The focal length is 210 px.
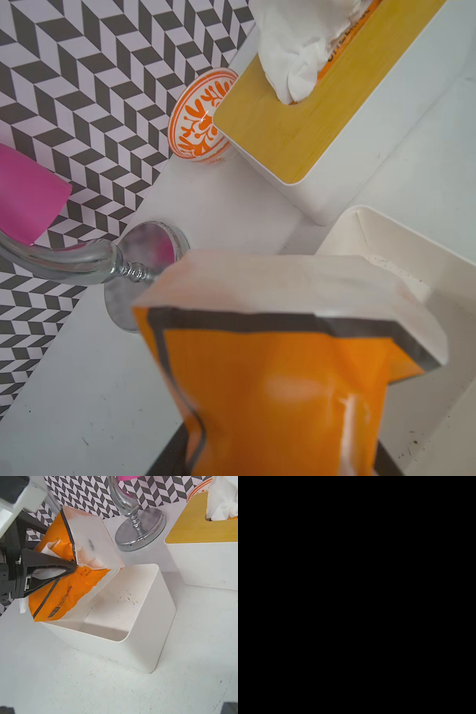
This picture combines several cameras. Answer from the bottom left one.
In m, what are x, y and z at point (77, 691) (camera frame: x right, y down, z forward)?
(-0.072, 0.152, 0.360)

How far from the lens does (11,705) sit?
0.409m

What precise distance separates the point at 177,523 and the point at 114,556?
111 millimetres

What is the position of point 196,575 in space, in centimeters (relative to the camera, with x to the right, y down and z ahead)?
(12.2, -2.9, 35.1)

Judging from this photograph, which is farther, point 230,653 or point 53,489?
point 53,489

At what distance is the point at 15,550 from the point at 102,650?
7.40 inches

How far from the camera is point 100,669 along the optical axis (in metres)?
0.364

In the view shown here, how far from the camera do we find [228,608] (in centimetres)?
32.3

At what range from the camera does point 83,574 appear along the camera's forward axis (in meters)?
0.294

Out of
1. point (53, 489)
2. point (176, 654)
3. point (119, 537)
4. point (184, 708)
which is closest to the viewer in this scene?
point (184, 708)

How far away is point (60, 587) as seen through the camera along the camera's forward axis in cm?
30.3

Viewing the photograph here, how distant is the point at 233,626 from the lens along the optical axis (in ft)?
1.003

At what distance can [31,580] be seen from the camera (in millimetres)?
274

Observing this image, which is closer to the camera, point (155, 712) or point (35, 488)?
point (35, 488)

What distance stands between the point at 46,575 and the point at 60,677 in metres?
0.205

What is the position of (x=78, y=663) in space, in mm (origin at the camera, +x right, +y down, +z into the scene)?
(-75, 118, 392)

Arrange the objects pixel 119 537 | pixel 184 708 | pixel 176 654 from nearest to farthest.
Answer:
pixel 184 708 < pixel 176 654 < pixel 119 537

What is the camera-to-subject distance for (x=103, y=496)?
698mm

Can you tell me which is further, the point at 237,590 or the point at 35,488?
the point at 237,590

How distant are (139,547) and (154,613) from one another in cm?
24.6

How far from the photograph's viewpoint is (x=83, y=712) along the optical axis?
1.093ft

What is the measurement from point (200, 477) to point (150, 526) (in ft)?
0.528

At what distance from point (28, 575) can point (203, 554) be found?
23.5cm
